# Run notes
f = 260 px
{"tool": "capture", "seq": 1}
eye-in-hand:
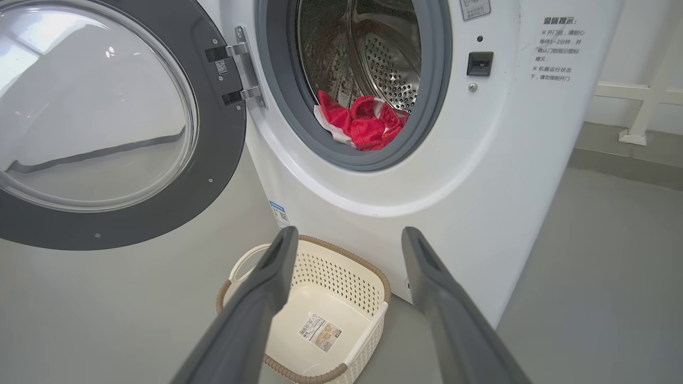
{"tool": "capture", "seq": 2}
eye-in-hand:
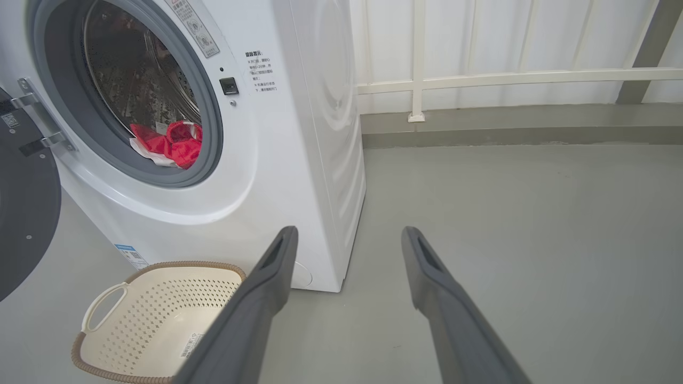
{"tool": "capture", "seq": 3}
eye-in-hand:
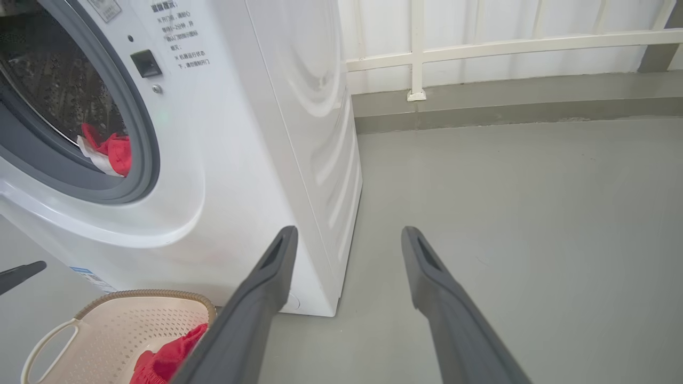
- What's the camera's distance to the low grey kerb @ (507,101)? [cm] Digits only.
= 83.2
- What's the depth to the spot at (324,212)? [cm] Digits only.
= 39.4
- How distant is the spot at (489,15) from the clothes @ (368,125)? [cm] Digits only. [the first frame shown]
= 25.7
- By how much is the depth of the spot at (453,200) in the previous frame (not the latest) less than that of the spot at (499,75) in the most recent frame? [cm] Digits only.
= 17.4
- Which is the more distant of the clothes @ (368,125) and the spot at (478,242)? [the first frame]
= clothes @ (368,125)
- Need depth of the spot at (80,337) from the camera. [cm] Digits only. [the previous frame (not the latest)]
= 42.3
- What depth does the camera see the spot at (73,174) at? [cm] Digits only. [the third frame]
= 38.1
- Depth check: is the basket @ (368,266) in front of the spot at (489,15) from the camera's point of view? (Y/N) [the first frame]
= N
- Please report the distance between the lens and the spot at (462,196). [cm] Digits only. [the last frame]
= 64.5
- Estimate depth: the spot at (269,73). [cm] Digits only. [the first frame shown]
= 45.4
